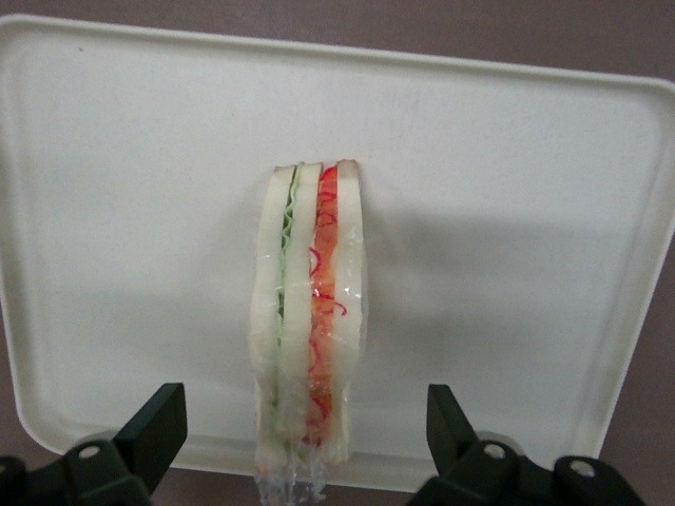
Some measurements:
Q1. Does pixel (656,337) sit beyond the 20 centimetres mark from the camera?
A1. yes

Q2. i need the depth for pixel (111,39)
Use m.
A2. Depth: 0.21 metres.

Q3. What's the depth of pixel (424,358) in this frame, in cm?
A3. Around 26 centimetres.

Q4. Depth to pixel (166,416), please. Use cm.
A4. Pixel (166,416) sits about 13 centimetres away.

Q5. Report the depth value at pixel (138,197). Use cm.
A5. Close to 24 centimetres.

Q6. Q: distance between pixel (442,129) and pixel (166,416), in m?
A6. roughly 0.19 metres

